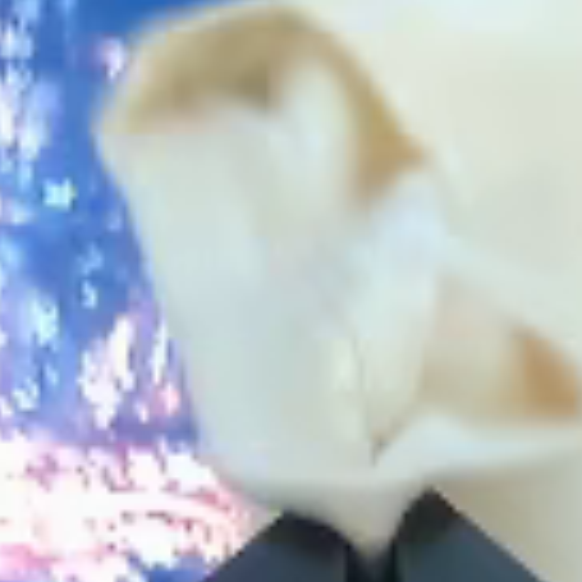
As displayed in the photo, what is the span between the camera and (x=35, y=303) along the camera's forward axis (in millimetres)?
341

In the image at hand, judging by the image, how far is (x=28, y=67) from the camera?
1.181 ft

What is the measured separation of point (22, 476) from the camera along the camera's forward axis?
32.9cm

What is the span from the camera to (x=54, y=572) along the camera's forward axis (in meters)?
0.323

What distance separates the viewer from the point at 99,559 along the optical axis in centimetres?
32.5

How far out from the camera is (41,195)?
0.350 meters

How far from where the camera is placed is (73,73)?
360 millimetres

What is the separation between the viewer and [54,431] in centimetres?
33.3
